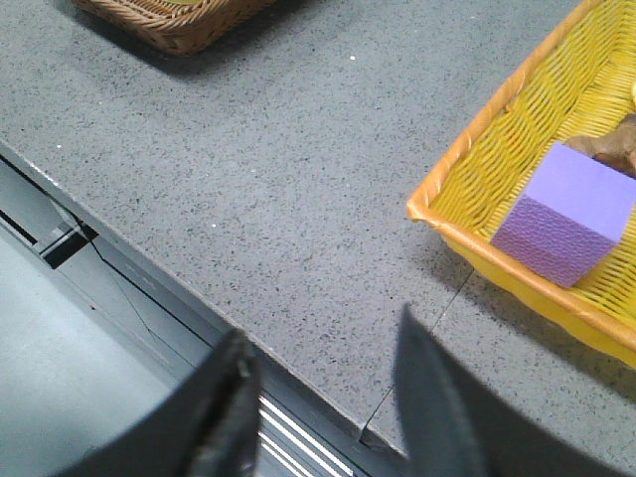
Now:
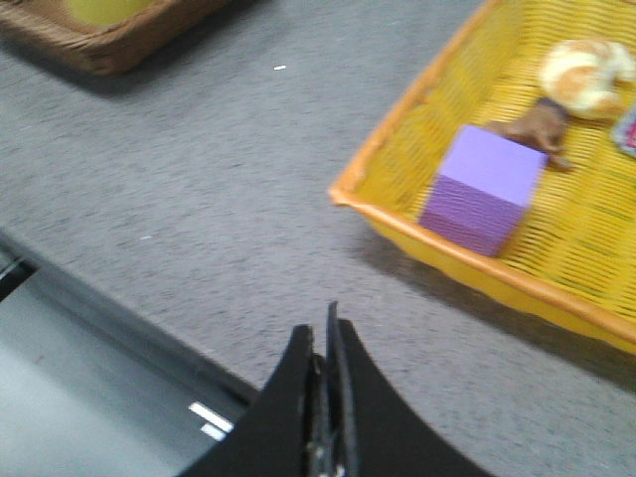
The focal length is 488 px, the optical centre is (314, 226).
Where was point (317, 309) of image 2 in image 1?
[380, 320]
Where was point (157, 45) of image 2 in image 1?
[231, 26]
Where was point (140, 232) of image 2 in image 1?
[208, 219]
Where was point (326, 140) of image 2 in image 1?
[397, 140]
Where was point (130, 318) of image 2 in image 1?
[193, 306]
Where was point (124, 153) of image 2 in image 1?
[194, 137]
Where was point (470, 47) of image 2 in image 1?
[561, 53]
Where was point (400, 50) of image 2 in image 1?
[480, 47]
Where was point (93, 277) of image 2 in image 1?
[161, 262]
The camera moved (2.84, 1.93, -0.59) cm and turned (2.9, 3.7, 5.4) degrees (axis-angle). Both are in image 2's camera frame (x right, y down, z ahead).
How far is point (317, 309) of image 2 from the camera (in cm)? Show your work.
Same point in image 1: (380, 320)
Lens distortion: small
With the camera's turn undone = (380, 320) rotated by (-2.9, -3.7, -5.4) degrees = (358, 340)
Shift in x = 358 - 317 = 41 px
Pixels from centre = 358 - 314 = 44 px
Depth = (focal length * move right - pixels from centre * move ahead) / shift = (488 * 2.84 - 44 * (-0.59)) / 41 = (1385.92 - (-25.96)) / 41 = 1411.88 / 41 = 34.4 cm
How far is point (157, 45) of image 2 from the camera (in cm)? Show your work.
Same point in image 1: (231, 26)
Lens distortion: small
With the camera's turn undone = (231, 26) rotated by (-2.9, -3.7, -5.4) degrees = (183, 62)
Shift in x = 183 - 157 = 26 px
Pixels from centre = 183 - 314 = -131 px
Depth = (focal length * move right - pixels from centre * move ahead) / shift = (488 * 2.84 - (-131) * (-0.59)) / 26 = (1385.92 - 77.29) / 26 = 1308.63 / 26 = 50.3 cm
